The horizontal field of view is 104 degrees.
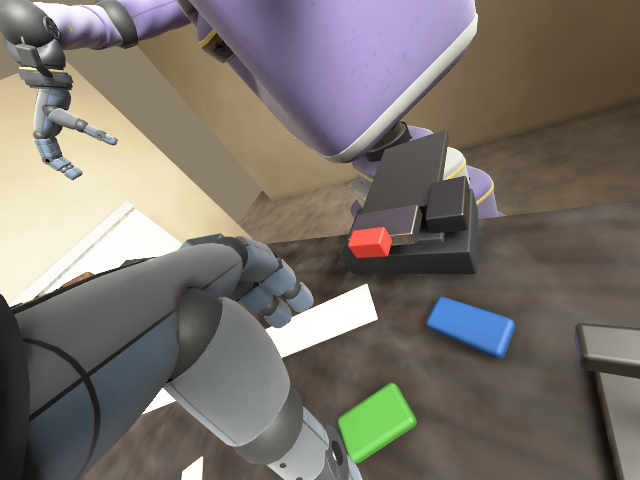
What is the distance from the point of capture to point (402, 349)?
0.710 feet

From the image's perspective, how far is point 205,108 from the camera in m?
2.013

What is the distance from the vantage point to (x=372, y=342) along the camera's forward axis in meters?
0.235

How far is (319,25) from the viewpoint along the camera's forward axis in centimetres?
34.7

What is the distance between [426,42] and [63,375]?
53.2 cm

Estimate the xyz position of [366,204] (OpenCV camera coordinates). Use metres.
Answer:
(0.053, -0.040, 0.286)

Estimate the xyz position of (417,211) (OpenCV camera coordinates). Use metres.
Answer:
(0.084, -0.025, 0.217)

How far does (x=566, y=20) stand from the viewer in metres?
1.007

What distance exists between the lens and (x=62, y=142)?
139.0cm

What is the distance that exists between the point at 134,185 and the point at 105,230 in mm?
520

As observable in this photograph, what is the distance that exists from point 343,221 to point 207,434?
4.975 ft

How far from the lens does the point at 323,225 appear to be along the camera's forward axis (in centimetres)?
182.2

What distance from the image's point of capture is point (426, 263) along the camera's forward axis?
0.778ft

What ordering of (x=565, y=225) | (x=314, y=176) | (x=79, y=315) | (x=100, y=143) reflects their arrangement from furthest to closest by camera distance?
(x=314, y=176) > (x=100, y=143) > (x=565, y=225) > (x=79, y=315)

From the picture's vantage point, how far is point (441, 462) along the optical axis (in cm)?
15.9

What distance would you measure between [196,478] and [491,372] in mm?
277

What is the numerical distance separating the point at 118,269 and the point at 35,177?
1.902 metres

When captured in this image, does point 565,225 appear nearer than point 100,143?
Yes

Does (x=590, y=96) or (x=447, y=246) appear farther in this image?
(x=590, y=96)

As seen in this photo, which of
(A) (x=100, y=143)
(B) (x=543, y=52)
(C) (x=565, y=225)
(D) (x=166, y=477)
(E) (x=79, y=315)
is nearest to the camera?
(E) (x=79, y=315)

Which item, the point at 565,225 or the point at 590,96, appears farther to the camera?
the point at 590,96

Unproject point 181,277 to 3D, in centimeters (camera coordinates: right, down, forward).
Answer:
(-3.8, 1.0, 6.9)

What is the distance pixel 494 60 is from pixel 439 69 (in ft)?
3.638
